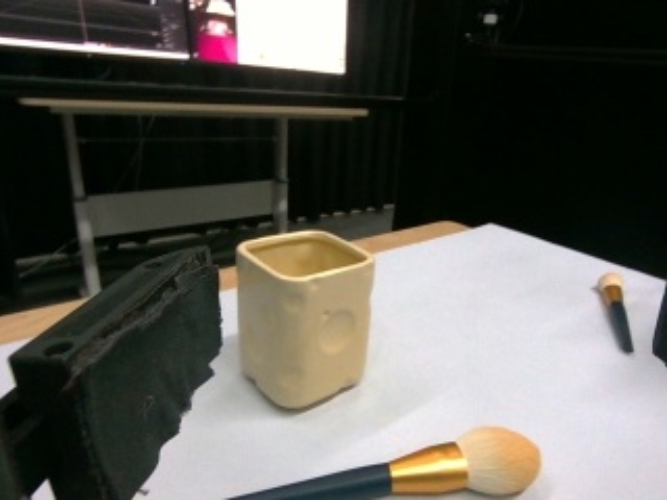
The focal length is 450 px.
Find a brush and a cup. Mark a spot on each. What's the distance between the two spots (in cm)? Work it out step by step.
Brush: pixel (486, 463), depth: about 27.3 cm
Cup: pixel (301, 313), depth: about 29.7 cm
Gap in the image plane: about 14.7 cm
Depth gap = 29.7 - 27.3 = 2.4 cm
Distance = sqrt(gap in the image plane^2 + depth gap^2) = sqrt(14.7^2 + 2.4^2) = 14.9 cm
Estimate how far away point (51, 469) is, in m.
0.06
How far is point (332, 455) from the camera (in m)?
0.30
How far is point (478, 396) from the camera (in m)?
0.37
